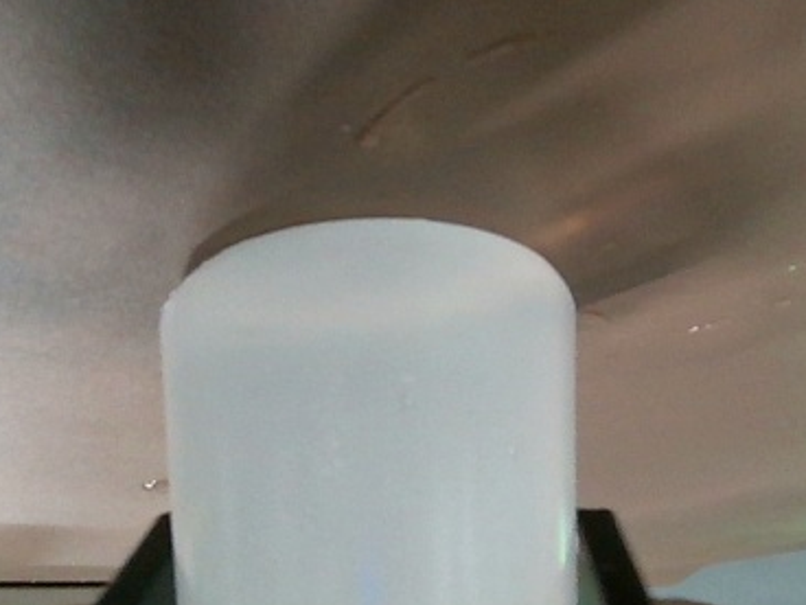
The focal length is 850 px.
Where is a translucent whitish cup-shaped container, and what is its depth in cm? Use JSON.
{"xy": [369, 369], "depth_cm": 11.7}
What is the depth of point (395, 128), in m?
0.10
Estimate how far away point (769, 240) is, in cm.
14.1
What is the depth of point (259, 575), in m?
0.12
